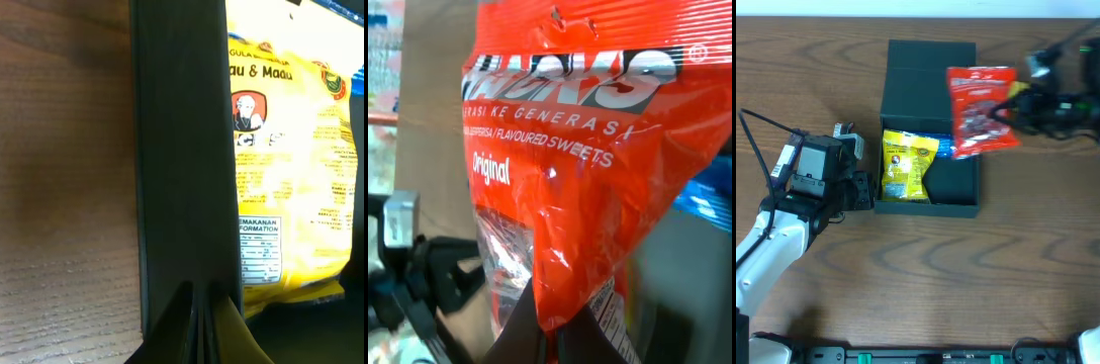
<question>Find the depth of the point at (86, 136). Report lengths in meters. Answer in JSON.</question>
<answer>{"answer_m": 0.156}</answer>
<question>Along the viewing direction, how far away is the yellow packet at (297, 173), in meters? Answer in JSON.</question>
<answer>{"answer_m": 0.157}</answer>
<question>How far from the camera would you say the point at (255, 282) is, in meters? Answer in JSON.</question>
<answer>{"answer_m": 0.153}</answer>
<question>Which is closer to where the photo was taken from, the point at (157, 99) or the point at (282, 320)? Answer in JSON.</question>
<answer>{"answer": "point at (157, 99)"}</answer>
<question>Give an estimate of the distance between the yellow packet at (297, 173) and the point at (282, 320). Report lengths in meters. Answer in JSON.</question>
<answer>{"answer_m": 0.074}</answer>
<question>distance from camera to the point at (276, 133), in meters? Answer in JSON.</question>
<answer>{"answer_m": 0.154}</answer>
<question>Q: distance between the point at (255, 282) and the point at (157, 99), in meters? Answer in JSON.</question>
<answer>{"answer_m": 0.095}</answer>
